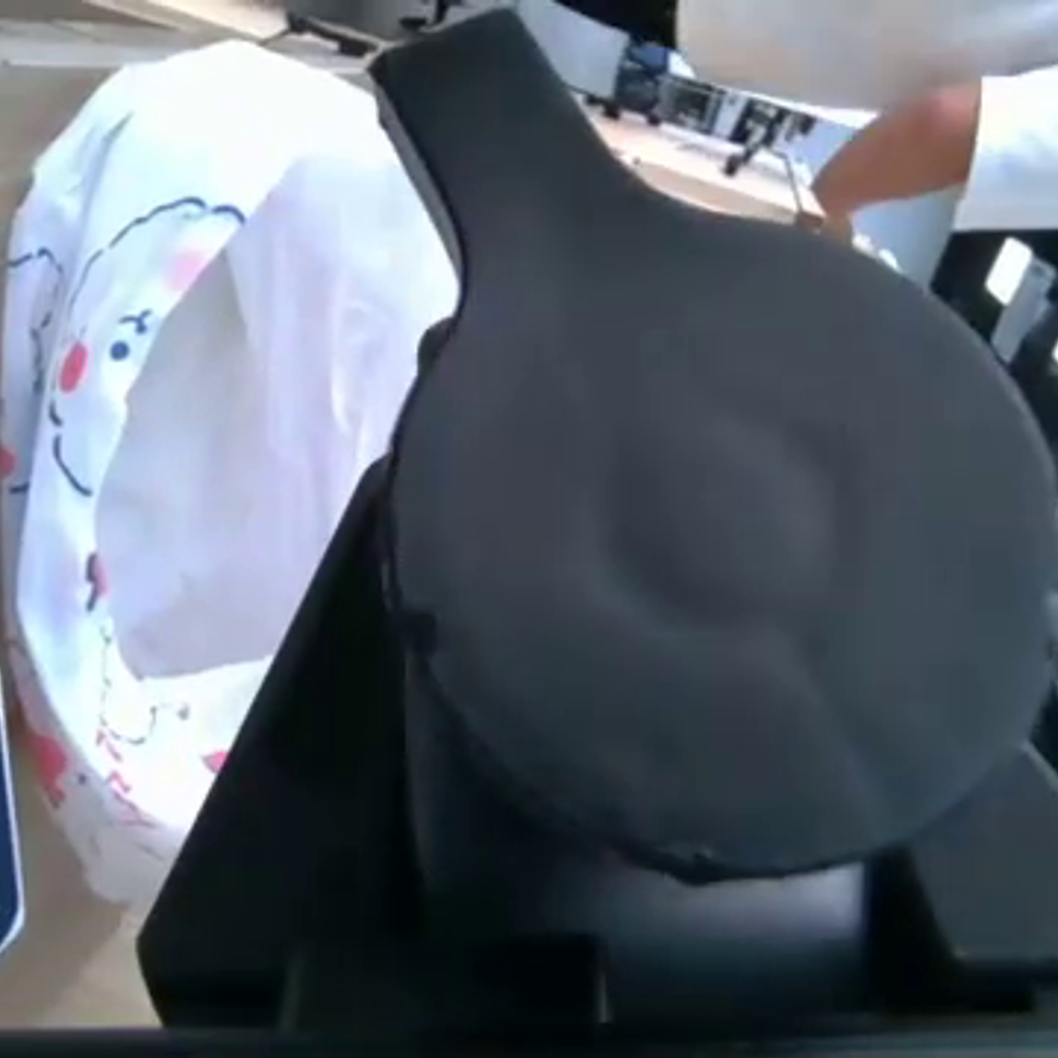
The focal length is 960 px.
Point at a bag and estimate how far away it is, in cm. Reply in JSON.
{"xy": [307, 248], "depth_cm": 38.9}
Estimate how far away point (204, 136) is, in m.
0.287
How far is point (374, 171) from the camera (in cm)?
35.5
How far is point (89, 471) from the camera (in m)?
0.280
